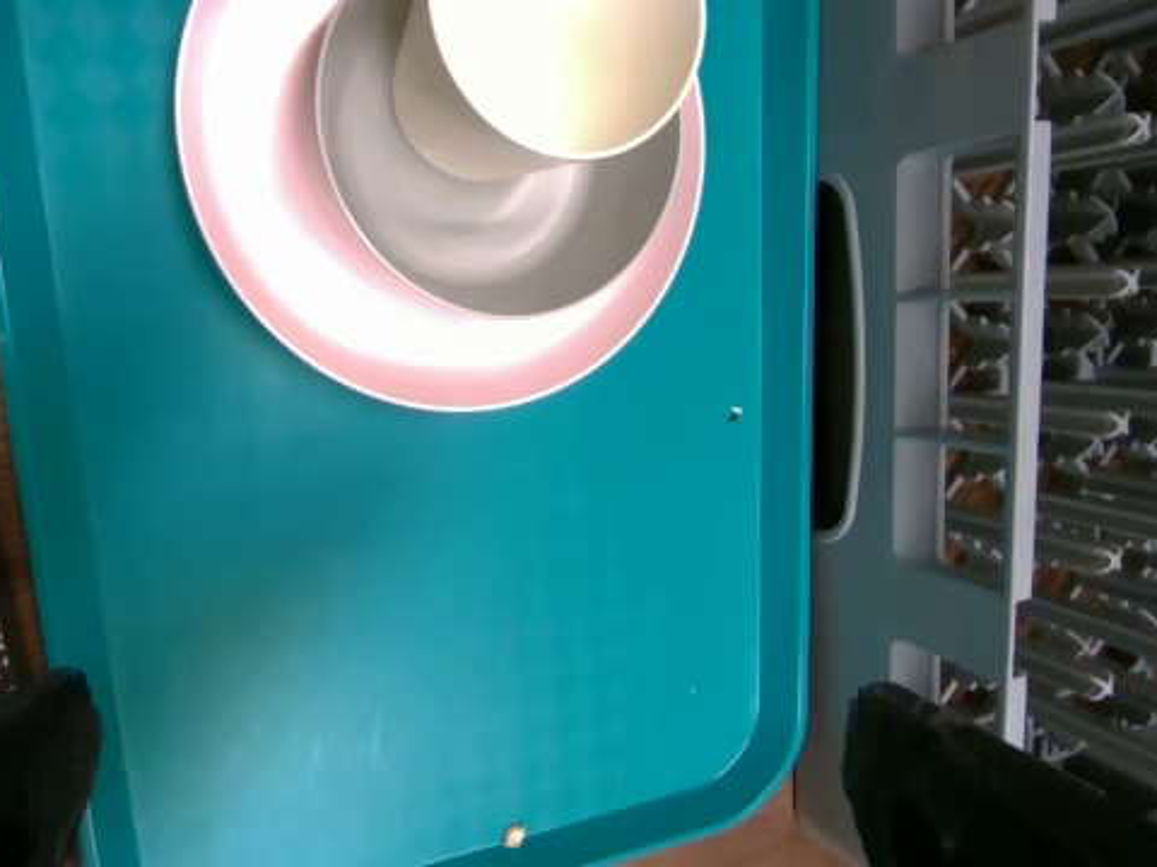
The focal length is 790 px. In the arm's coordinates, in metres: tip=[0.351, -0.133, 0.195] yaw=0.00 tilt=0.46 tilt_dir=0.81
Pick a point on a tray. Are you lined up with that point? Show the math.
Tray: at (427, 624)
Where the gripper would land: (293, 460)
Error right in the image ≈ 0.050 m
Error up in the image ≈ -0.067 m
Image right, in the arm's axes = (cos(yaw), sin(yaw)) = (cos(0.00), sin(0.00)) = (1.000, 0.000)
Image up, in the arm's axes = (-sin(yaw), cos(yaw)) = (0.000, 1.000)
Move = error right × image right + error up × image up = 0.050 × (1.000, 0.000) + (-0.067) × (0.000, 1.000) = (0.050, -0.067) m
Target = tip + move = (0.351, -0.133) + (0.050, -0.067) = (0.401, -0.200) m
Distance to move = √(0.050² + (-0.067)²) = 0.084 m
Lined up (within 0.02 m)? 0.084 ≥ 0.02, so no
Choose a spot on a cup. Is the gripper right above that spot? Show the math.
Cup: at (538, 83)
Where the gripper would land: (293, 460)
Error right in the image ≈ 0.052 m
Error up in the image ≈ 0.109 m
Image right, in the arm's axes = (cos(yaw), sin(yaw)) = (cos(0.00), sin(0.00)) = (1.000, 0.000)
Image up, in the arm's axes = (-sin(yaw), cos(yaw)) = (0.000, 1.000)
Move = error right × image right + error up × image up = 0.052 × (1.000, 0.000) + 0.109 × (0.000, 1.000) = (0.052, 0.109) m
Target = tip + move = (0.351, -0.133) + (0.052, 0.109) = (0.403, -0.024) m
Distance to move = √(0.052² + 0.109²) = 0.121 m
Lined up (within 0.02 m)? 0.121 ≥ 0.02, so no
